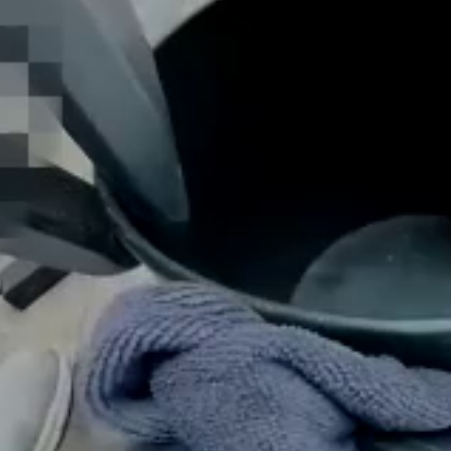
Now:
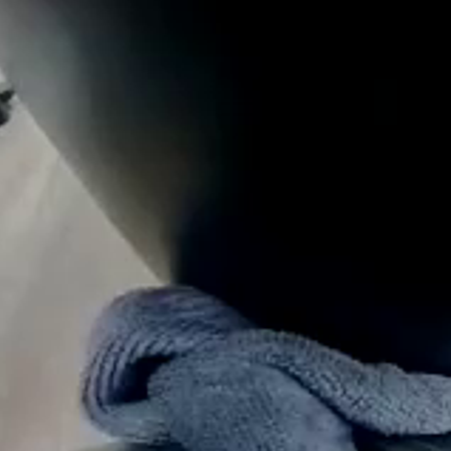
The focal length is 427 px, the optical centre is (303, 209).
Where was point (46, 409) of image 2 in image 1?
out of view
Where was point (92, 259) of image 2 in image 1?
hidden
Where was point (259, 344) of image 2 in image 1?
on the gripper
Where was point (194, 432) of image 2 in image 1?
on the gripper
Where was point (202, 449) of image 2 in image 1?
on the gripper
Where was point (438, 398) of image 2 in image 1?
on the gripper
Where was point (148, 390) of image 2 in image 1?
on the gripper
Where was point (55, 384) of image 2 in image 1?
out of view
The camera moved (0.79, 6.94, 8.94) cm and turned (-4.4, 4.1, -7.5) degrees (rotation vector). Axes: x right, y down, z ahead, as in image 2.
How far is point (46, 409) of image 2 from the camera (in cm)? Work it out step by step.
In image 1: out of view, so can't triangulate
Depth ≈ 19.9 cm
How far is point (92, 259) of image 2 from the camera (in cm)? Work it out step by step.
In image 1: hidden, so can't triangulate
Depth ≈ 25.7 cm
